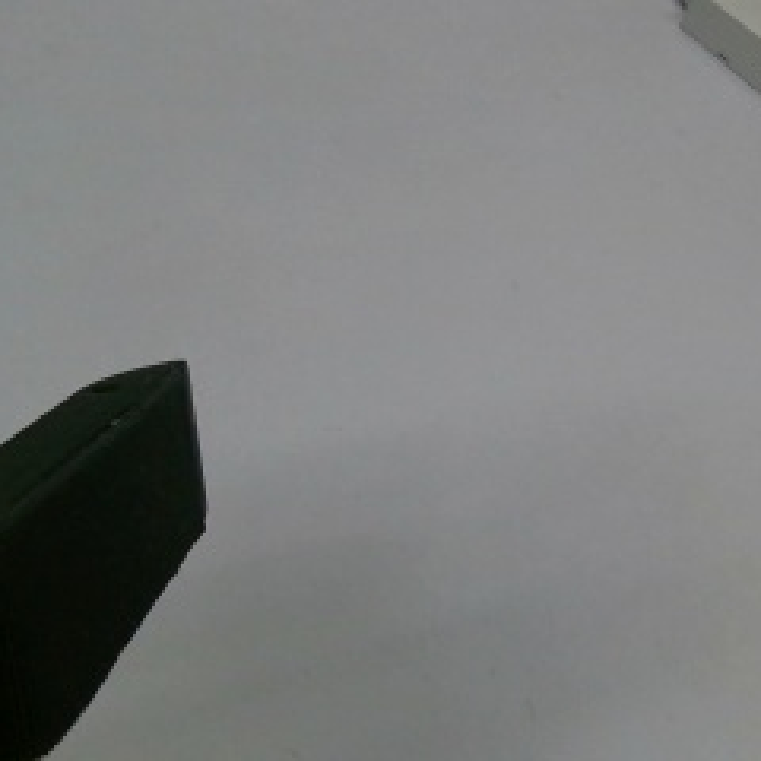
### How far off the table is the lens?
The camera is at 186 mm.

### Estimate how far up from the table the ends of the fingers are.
I'd estimate 98 mm.

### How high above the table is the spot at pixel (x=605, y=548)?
Its height is 0 mm.

